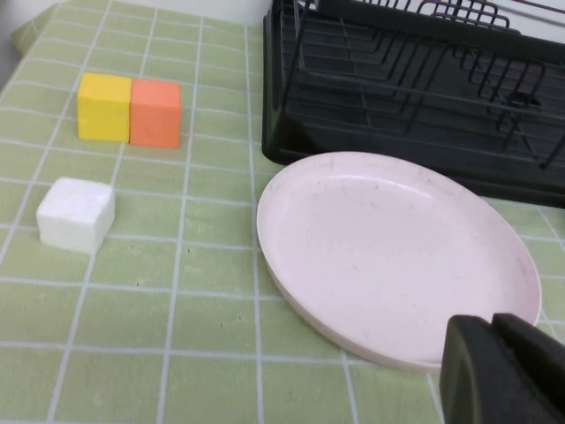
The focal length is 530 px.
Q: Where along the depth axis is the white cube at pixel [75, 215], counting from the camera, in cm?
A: 30.8 cm
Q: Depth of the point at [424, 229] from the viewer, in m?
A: 0.403 m
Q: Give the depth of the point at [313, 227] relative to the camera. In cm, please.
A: 38.0 cm
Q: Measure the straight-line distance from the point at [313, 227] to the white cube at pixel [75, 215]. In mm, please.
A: 159 mm
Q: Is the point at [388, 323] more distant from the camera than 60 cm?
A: no
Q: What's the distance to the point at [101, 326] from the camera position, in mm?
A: 288 mm
